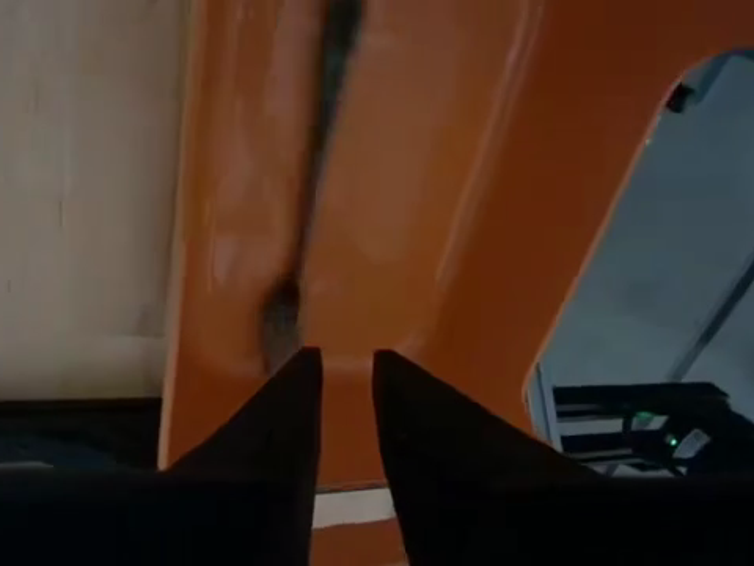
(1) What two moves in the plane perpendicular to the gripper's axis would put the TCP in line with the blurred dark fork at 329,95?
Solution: Left by 0.001 meters, then up by 0.059 meters
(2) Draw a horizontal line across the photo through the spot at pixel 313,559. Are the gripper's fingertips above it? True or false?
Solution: True
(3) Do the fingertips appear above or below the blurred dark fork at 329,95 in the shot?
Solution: Below
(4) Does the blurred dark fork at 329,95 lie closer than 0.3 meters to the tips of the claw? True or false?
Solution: True
